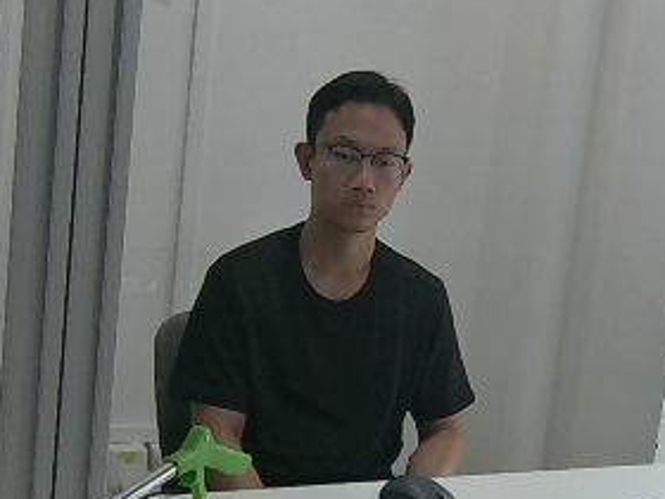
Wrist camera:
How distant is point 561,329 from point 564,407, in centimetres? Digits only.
19.5

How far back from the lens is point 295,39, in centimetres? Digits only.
266.8

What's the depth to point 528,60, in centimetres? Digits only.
279.7

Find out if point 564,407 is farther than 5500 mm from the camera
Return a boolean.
false

